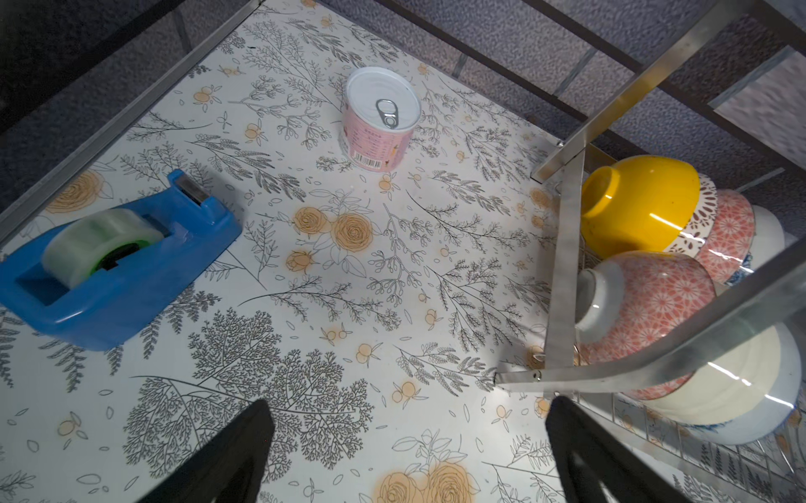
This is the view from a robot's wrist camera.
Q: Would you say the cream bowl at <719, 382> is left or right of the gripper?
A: From what I can see, right.
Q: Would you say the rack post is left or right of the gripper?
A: From what I can see, right.
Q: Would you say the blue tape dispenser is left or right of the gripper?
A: From what I can see, left.
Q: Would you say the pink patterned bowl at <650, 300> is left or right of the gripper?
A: From what I can see, right.
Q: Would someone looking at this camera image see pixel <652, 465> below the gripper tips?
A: Yes.
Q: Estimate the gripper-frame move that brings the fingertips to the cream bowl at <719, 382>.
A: The gripper should go 21.1 cm right, 7.3 cm down and 7.0 cm forward.
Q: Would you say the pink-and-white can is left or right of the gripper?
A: From what I can see, left.
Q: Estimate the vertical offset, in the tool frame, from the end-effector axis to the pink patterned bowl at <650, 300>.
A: Go 2.9 cm down.
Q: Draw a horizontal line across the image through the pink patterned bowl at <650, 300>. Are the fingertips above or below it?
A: In the image, the fingertips are below the pink patterned bowl at <650, 300>.
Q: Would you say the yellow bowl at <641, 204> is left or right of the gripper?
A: From what I can see, right.
